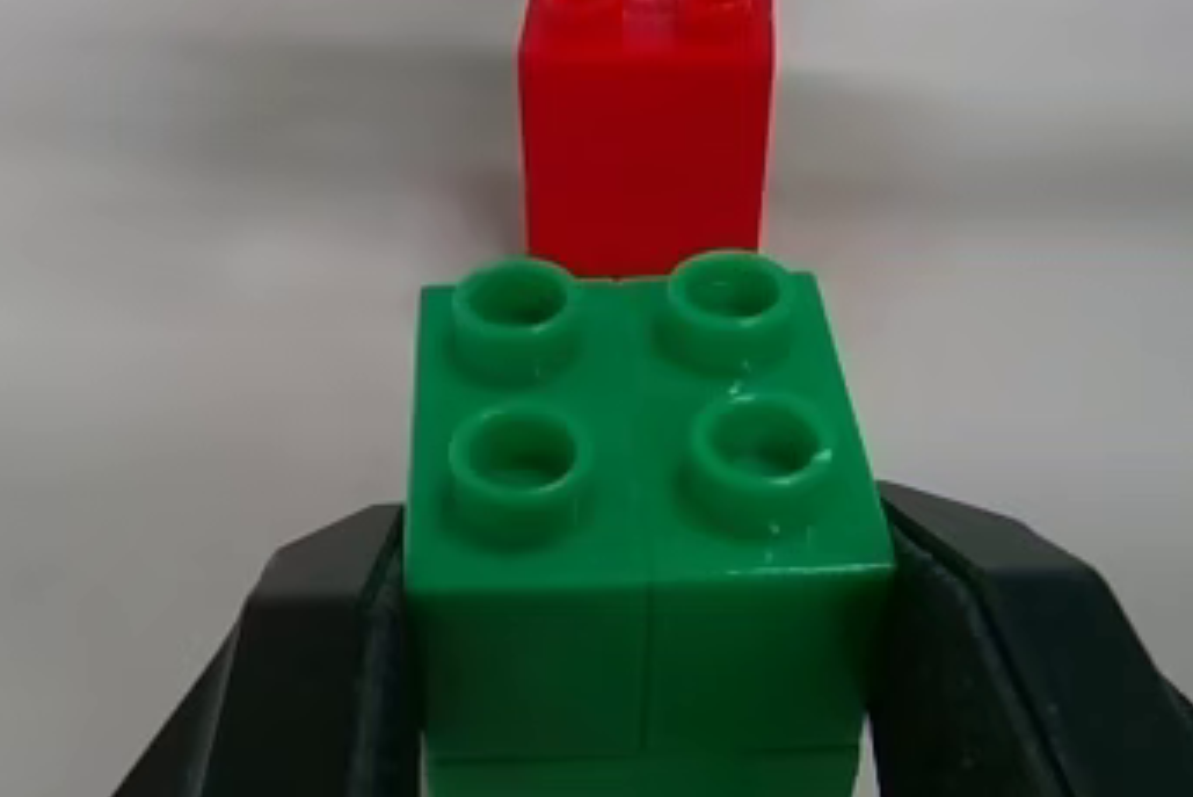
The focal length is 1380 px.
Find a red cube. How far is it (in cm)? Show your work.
Pixel: (645, 43)
Opposite edges: (519, 95), (770, 95)
Apparent size = 770 - 519 = 251 px
Actual size ≈ 3.0 cm
Distance = focal length × actual size / apparent size = 1380 × 3.0 / 251 = 16.5 cm
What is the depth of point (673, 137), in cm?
17.0
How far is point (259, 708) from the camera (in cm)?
7.0
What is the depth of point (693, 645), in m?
0.09
